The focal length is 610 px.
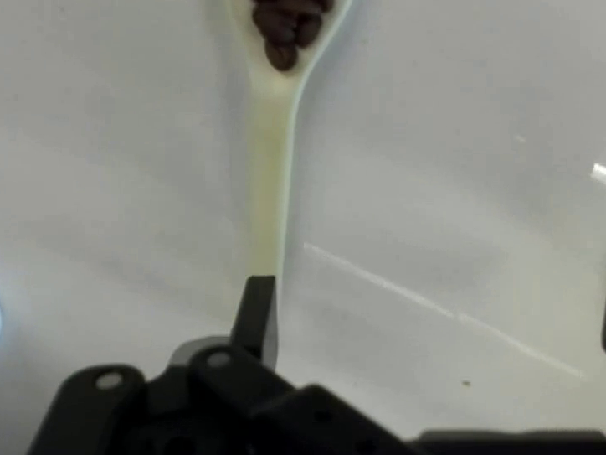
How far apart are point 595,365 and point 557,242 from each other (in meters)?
0.052

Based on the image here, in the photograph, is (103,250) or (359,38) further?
(103,250)

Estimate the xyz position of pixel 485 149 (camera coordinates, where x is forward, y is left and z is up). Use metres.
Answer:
(0.181, -0.054, 0.023)

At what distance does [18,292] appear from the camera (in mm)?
223

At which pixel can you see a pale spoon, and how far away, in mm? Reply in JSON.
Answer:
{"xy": [270, 172], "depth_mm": 191}

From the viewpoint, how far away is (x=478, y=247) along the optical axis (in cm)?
19.6

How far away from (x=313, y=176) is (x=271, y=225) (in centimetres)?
2.2

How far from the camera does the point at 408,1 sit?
16.5 centimetres

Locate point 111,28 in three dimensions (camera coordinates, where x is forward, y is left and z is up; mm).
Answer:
(178, 55, 57)

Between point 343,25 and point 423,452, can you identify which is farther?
point 343,25

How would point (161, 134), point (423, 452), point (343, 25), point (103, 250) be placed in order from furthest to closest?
point (103, 250)
point (161, 134)
point (343, 25)
point (423, 452)

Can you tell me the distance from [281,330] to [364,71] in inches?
3.77

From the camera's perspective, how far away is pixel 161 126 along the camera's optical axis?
18.9 cm

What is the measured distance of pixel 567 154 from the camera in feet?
0.587

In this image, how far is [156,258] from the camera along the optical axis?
0.211m

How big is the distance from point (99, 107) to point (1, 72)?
30 mm

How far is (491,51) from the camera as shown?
0.168 meters

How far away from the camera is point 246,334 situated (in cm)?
12.7
